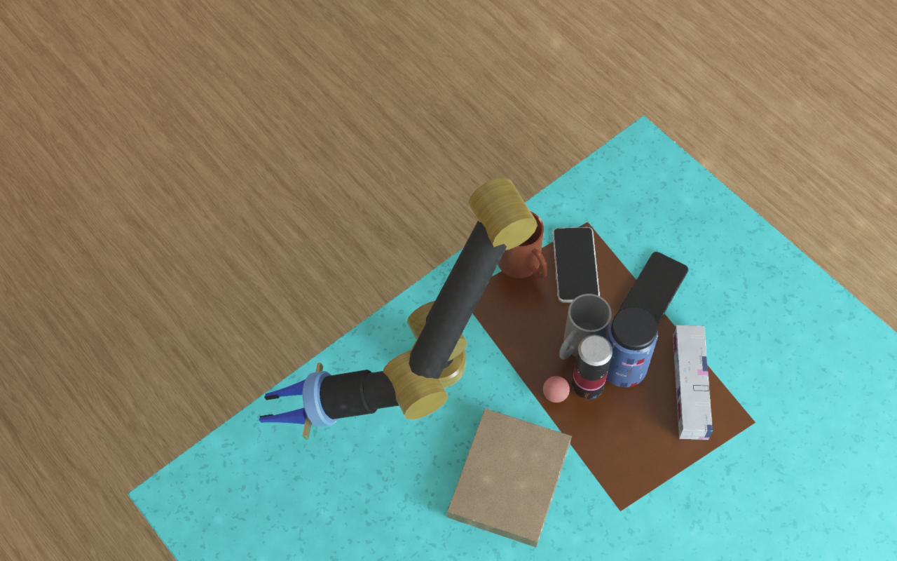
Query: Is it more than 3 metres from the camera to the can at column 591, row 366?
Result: no
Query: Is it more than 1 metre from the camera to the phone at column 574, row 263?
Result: yes
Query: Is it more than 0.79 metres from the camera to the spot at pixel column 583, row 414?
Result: yes
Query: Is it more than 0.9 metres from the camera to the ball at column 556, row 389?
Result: yes
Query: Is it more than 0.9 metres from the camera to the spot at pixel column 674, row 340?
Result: yes
